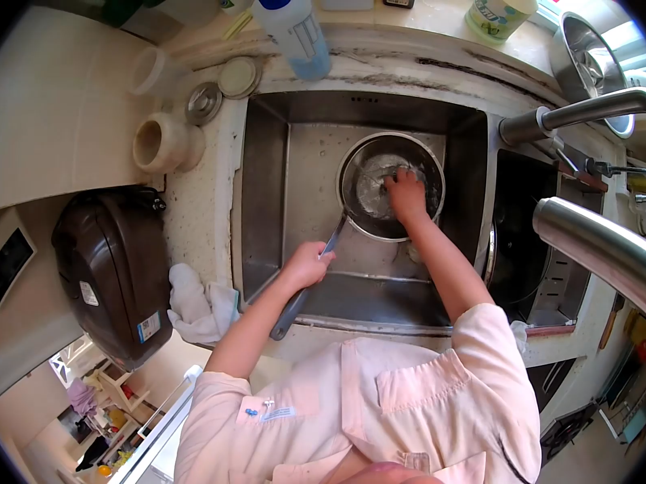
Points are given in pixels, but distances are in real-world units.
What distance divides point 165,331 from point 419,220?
0.55 metres

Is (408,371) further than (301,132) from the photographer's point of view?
No

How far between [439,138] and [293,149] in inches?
14.30

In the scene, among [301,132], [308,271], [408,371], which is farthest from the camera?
[301,132]

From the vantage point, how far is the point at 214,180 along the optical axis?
1.314 ft

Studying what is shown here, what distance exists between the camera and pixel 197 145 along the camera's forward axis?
0.37 meters

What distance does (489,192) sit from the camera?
0.33 m

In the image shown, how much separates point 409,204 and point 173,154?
0.42 meters

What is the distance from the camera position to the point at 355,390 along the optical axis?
0.26 m

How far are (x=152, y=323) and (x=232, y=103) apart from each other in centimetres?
42.4

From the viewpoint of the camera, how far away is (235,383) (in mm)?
301

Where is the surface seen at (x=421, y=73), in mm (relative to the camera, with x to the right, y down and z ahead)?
(158, -274, 308)

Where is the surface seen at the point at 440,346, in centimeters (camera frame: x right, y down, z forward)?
(22.3, 19.6, 40.1)

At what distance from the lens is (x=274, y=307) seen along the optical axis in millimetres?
359

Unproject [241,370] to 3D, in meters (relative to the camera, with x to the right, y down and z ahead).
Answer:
(-0.123, 0.194, 0.324)

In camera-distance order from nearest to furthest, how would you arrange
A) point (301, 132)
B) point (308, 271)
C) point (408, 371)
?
1. point (408, 371)
2. point (308, 271)
3. point (301, 132)

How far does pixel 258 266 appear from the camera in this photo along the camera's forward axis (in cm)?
51.3

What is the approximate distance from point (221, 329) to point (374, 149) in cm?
50.1

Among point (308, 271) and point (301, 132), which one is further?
point (301, 132)

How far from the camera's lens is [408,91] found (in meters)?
0.32

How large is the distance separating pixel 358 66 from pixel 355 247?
1.381ft

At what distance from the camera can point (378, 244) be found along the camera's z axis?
0.61 m
